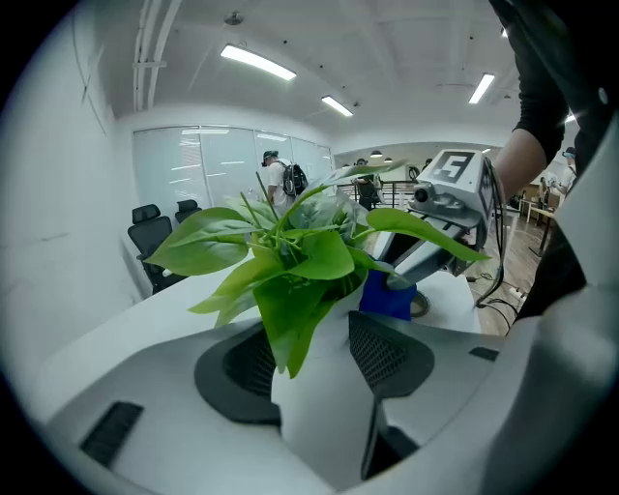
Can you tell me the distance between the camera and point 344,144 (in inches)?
172.21

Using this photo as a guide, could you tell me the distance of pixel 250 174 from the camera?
260.4 centimetres

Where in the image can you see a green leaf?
[291, 319]

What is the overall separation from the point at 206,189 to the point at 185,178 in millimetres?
385

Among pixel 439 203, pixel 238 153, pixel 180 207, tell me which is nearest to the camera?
pixel 439 203

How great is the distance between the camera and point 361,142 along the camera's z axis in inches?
160.83

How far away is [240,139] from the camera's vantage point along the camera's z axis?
225.9 cm

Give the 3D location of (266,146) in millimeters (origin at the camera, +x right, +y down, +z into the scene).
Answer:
(-992, -2128, 2723)

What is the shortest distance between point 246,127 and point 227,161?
850 mm

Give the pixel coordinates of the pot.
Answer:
(319, 405)

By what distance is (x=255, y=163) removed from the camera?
2631 millimetres

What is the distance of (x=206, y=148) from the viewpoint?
6.057 feet

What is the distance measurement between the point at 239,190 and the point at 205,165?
2.458 feet

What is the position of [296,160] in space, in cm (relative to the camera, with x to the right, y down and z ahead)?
(-41.7, -220.1, 345.0)

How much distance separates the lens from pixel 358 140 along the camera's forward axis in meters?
4.085

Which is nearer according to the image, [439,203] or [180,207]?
[439,203]

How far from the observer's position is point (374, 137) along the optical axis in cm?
378.7

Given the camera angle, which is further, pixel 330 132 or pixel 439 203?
pixel 330 132

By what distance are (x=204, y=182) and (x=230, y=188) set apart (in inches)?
18.64
